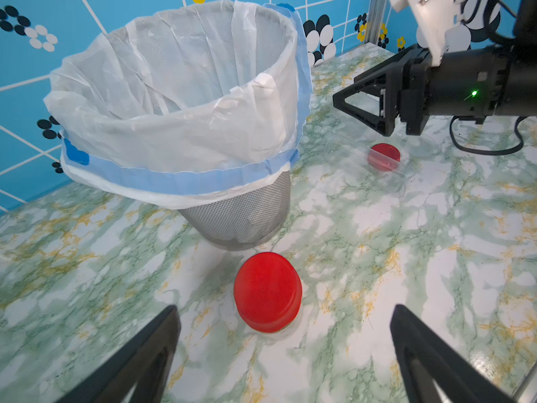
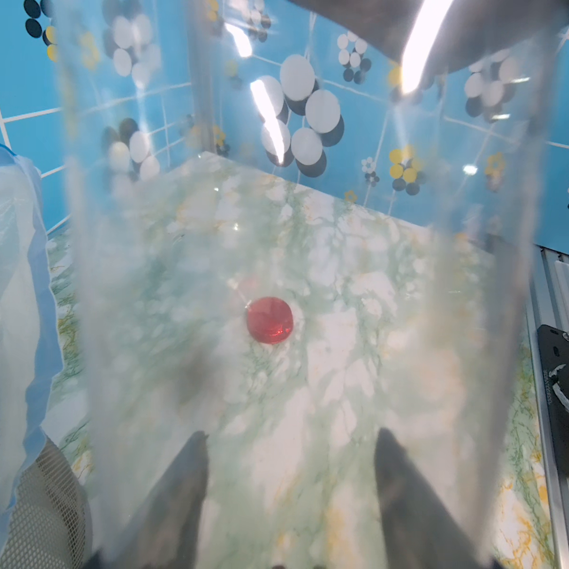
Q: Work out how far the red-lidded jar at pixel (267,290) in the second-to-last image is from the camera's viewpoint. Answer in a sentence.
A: Seen from the camera, the red-lidded jar at pixel (267,290) in the second-to-last image lies at a depth of 22.8 cm.
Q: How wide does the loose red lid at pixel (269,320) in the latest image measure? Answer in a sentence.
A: The width across the loose red lid at pixel (269,320) in the latest image works out to 6.4 cm.
